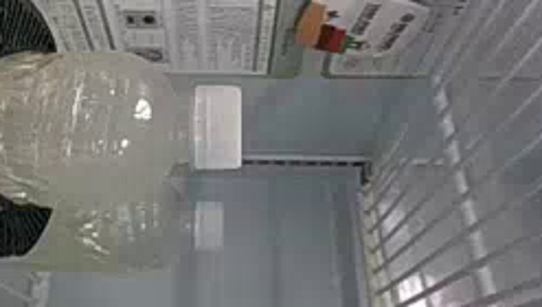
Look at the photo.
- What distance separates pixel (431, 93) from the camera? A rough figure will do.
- 0.31m.
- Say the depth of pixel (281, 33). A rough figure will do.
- 0.29m.
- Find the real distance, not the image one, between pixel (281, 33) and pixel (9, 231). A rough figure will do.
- 0.19m.
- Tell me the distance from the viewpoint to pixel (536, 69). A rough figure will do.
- 0.33m.
